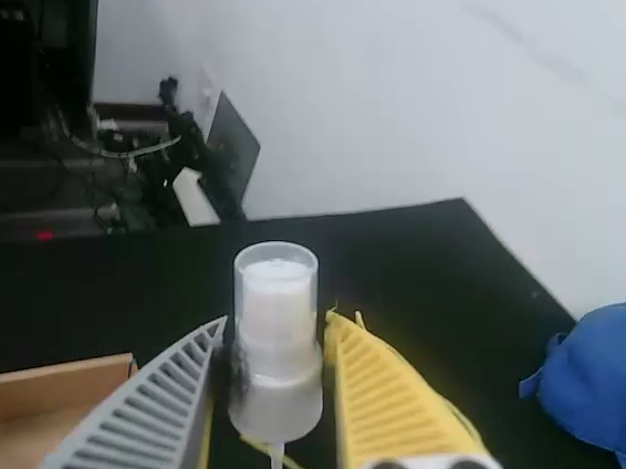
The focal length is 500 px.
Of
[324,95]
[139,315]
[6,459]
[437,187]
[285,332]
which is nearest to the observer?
[285,332]

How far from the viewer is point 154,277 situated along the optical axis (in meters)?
0.53

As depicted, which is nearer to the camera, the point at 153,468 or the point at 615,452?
the point at 153,468

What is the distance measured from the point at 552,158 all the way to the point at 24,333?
2.043 ft

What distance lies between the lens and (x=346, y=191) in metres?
0.96

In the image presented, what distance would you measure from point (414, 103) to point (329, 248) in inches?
12.67

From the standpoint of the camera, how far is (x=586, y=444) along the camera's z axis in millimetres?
524

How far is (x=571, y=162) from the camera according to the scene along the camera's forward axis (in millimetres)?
630

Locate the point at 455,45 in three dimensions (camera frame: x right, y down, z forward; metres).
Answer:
(0.201, -0.267, 0.723)

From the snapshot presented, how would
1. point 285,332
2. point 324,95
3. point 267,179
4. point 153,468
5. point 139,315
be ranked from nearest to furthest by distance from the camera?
point 153,468 → point 285,332 → point 139,315 → point 324,95 → point 267,179

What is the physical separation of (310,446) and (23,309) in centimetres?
29.1

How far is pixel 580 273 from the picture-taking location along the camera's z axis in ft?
2.12

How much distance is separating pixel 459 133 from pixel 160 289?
0.48 m

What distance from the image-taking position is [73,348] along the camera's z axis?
1.478 feet

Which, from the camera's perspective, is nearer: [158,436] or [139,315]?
[158,436]

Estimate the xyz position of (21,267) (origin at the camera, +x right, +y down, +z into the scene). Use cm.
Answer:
(-28.8, 3.2, 49.1)

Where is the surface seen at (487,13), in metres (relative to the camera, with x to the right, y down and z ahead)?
(0.231, -0.293, 0.678)

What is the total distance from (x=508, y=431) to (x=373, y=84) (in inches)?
22.69

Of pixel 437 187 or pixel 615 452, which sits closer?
pixel 615 452

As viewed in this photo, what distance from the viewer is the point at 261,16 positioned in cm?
109.3

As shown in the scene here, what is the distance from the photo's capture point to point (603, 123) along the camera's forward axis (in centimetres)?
59.4

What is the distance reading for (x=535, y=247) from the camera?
27.04 inches

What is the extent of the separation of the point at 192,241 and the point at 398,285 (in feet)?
0.81
